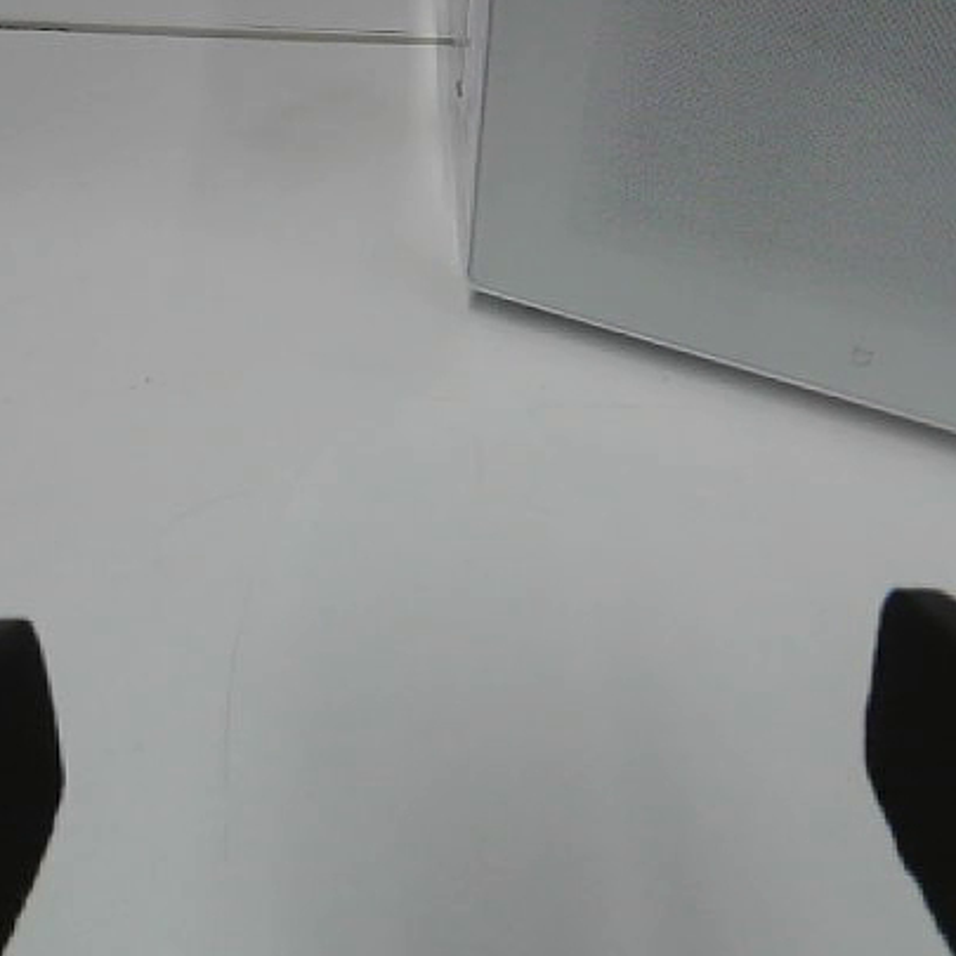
Give the vertical distance between the gripper's pointing direction and the microwave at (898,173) in the hand-mounted camera view. Report lengths in centimeters.
Up: 1.9cm.
What lateral offset do the fingertips have to make up to be aligned with the microwave? Report lengths in centimeters.
Right: 15.3cm.
